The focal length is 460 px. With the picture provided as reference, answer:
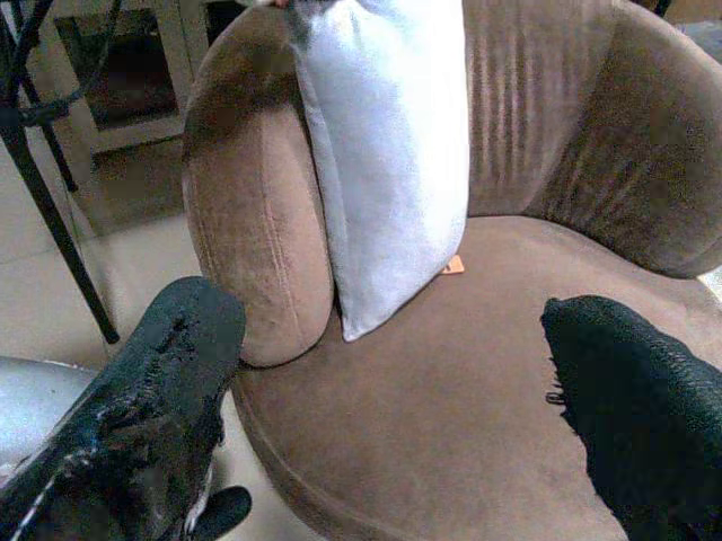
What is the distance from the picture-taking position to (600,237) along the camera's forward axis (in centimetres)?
81.0

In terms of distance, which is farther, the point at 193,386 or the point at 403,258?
the point at 403,258

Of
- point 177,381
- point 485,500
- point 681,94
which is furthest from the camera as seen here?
point 681,94

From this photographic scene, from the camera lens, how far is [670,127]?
2.266ft

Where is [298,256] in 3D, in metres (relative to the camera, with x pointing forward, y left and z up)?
(0.534, 0.071, 0.012)

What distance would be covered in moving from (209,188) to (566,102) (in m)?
0.58

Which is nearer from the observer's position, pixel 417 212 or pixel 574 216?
pixel 417 212

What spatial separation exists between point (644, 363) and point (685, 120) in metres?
0.78

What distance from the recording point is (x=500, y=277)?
702mm

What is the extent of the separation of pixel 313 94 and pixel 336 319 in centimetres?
29.9

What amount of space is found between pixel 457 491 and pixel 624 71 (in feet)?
2.16

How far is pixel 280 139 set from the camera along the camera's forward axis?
20.36 inches

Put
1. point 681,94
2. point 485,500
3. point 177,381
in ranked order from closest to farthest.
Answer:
1. point 177,381
2. point 485,500
3. point 681,94

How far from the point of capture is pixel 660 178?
0.71 m

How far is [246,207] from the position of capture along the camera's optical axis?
0.50 m

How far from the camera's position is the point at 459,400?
0.55 meters

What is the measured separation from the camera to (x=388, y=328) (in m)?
0.62

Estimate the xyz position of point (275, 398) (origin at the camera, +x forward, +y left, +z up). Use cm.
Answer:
(56.7, 10.3, -16.2)

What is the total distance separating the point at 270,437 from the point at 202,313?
502mm

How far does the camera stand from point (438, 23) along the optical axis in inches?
19.82

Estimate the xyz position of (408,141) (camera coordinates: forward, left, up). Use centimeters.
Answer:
(51.8, -5.5, 14.1)

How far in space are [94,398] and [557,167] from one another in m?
0.83

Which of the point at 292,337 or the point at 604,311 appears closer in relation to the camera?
the point at 604,311
